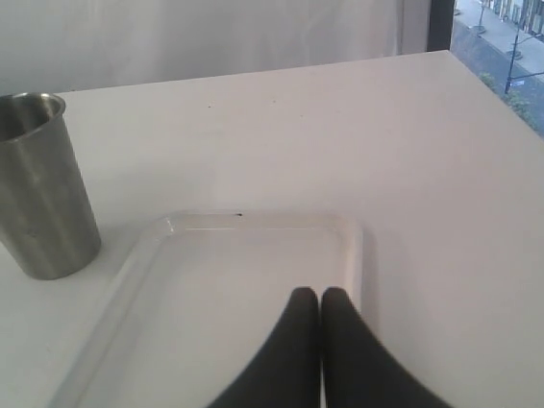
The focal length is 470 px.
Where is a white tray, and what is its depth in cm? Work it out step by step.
Location: (195, 300)
Edge pixels: (52, 401), (330, 215)
Size in pixels = √((330 - 52)² + (401 - 215)²) = 334 px
Physical size ≈ 24.4 cm
Distance = focal length · physical size / size in pixels = 470 · 24.4 / 334 = 34.3 cm
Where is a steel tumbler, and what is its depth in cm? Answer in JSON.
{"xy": [50, 234], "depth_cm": 35.6}
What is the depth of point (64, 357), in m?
0.312
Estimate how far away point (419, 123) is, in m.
0.572
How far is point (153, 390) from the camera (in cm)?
29.2
